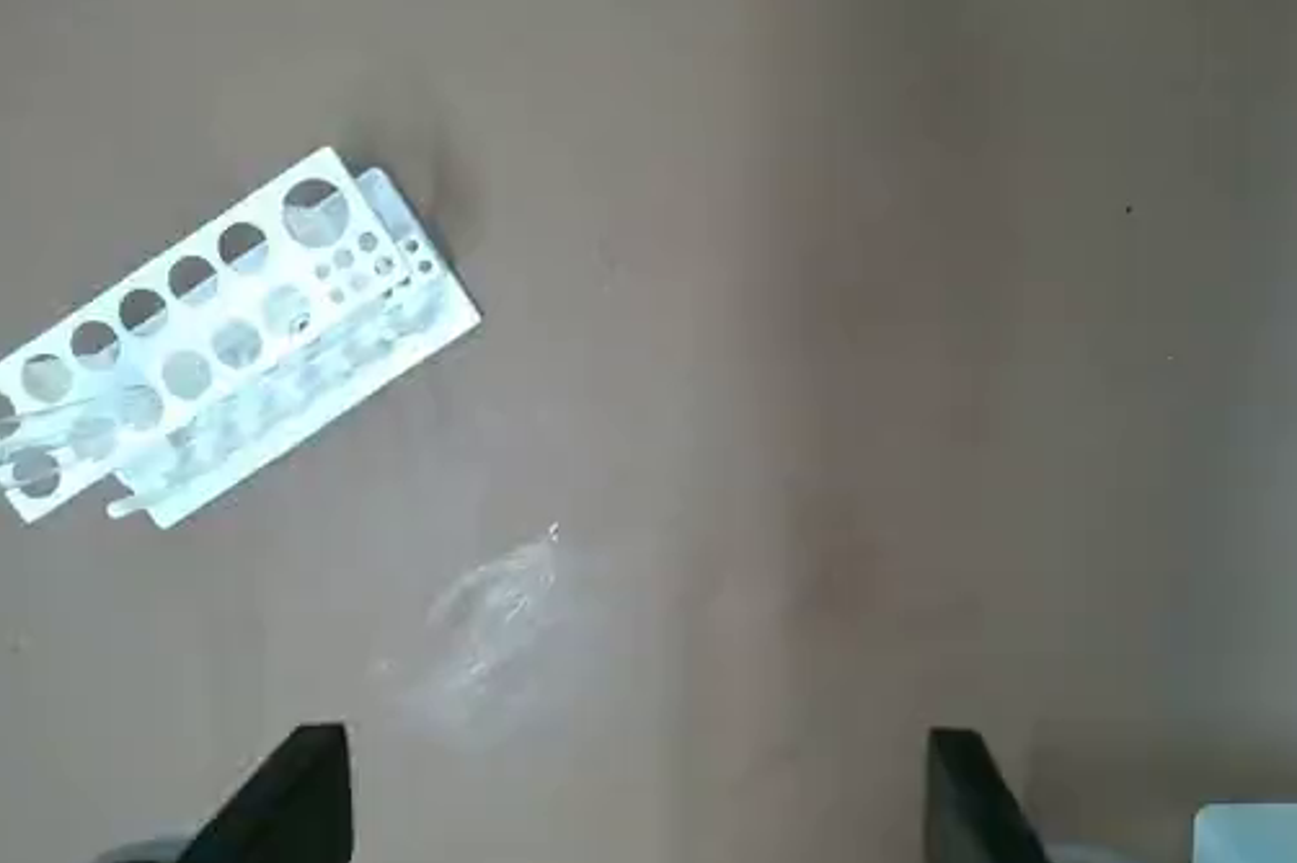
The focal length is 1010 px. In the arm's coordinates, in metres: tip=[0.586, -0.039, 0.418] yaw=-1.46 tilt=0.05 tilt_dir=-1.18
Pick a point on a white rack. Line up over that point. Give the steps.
White rack: at (205, 344)
Going straight down, the gripper lands at: (658, 426)
Error right in the picture ≈ -0.209 m
Error up in the picture ≈ 0.052 m
Picture right, in the arm's axes = (cos(yaw), sin(yaw)) = (cos(-1.46), sin(-1.46)) = (0.111, -0.994)
Picture up, in the arm's axes = (-sin(yaw), cos(yaw)) = (0.994, 0.111)
Move = error right · picture right + error up · picture up = -0.209 · (0.111, -0.994) + 0.052 · (0.994, 0.111) = (0.028, 0.214) m
New position = tip + move = (0.586, -0.039) + (0.028, 0.214) = (0.614, 0.175) m
Length of the move = √(0.028² + 0.214²) = 0.216 m
Lined up before moving (within 0.02 m)? 0.216 ≥ 0.02, so no
